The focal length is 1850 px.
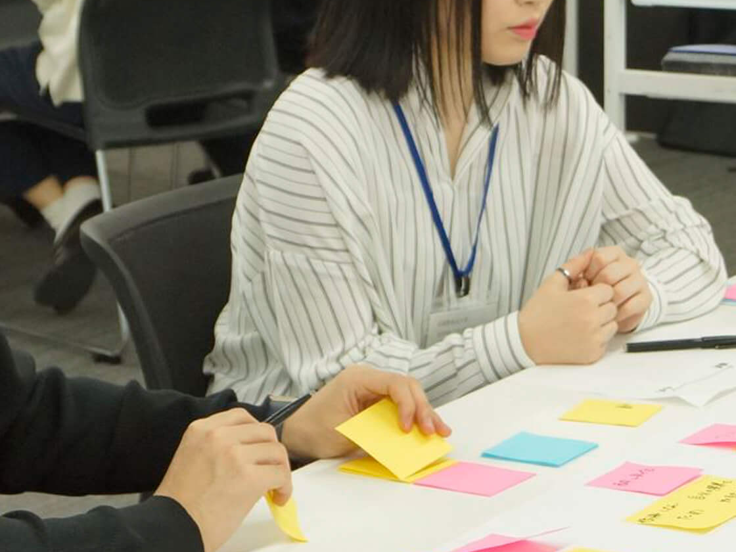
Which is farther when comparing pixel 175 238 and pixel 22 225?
pixel 22 225

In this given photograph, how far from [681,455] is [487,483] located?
19 cm

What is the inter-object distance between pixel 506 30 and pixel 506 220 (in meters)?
0.24

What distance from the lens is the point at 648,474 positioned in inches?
64.0

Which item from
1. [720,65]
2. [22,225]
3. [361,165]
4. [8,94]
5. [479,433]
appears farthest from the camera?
[22,225]

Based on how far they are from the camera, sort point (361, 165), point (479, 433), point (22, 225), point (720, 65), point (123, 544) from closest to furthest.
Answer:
point (123, 544)
point (479, 433)
point (361, 165)
point (720, 65)
point (22, 225)

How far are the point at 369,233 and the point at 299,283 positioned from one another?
11cm

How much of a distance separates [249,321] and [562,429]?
1.54 ft

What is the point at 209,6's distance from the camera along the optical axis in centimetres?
408

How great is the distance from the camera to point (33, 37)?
16.3 ft

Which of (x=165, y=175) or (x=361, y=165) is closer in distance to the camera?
(x=361, y=165)

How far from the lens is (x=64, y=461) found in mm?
1768

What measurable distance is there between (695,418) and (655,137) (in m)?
4.50

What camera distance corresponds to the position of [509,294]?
2.30 m

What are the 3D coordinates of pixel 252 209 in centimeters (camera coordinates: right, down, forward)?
(-13, -8, 214)

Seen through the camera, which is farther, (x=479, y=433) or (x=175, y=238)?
(x=175, y=238)

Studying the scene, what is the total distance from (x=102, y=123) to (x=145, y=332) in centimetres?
202

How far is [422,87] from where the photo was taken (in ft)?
7.13

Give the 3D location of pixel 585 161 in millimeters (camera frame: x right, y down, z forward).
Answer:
(271, -143, 2312)

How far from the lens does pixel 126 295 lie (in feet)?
6.54

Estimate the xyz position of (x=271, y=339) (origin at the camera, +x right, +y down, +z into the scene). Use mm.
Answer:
(-105, 70, 2093)

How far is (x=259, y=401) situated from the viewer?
6.89 feet

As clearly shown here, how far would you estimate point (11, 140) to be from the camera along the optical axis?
4.70 meters
